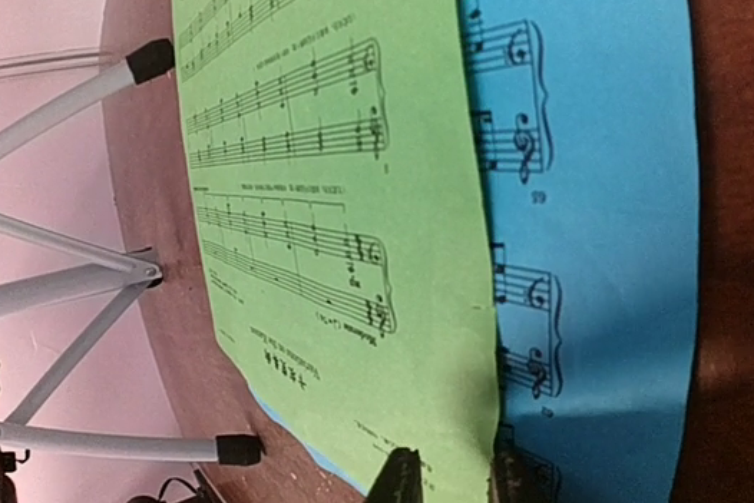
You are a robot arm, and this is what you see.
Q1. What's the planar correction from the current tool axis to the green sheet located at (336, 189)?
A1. Left: 0.029 metres, up: 0.044 metres

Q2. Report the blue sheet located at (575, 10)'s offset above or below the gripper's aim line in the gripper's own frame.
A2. Up: 0.087 metres

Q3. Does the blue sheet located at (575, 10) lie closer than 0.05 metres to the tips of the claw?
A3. No

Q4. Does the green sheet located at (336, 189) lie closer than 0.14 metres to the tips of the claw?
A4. Yes

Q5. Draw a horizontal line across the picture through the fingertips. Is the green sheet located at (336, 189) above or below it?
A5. Above

